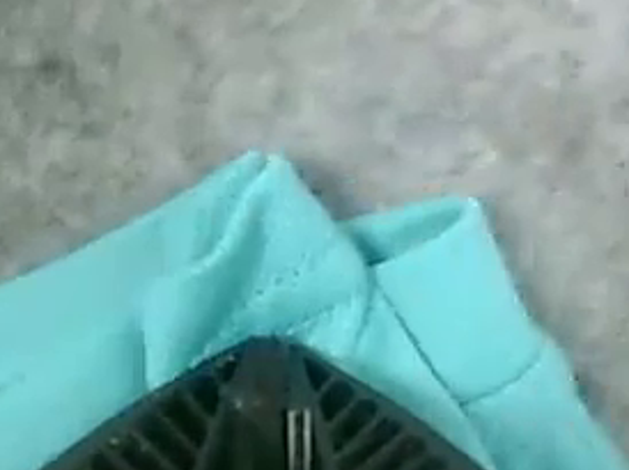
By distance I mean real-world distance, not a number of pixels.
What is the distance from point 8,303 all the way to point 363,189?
0.05 m

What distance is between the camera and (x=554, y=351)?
131 mm

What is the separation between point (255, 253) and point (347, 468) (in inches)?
1.26

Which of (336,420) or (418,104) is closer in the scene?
(336,420)

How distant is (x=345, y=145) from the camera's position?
0.14m

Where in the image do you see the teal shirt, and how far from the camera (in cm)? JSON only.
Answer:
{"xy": [3, 450], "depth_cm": 12.0}

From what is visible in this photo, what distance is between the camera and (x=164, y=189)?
0.432 ft

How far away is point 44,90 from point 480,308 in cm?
6.1

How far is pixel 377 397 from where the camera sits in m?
0.11

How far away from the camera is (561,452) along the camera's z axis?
0.13 metres

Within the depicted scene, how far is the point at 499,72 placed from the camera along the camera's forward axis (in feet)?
0.46

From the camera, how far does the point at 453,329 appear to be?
0.13 metres

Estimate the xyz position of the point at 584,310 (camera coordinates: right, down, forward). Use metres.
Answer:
(0.037, 0.010, 0.141)

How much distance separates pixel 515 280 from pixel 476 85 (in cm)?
2.7

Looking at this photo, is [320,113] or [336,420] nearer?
[336,420]

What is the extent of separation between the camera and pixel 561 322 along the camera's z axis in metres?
0.14

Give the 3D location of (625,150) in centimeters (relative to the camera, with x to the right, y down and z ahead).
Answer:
(4.4, -1.2, 14.3)

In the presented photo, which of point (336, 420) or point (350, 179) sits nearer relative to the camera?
point (336, 420)
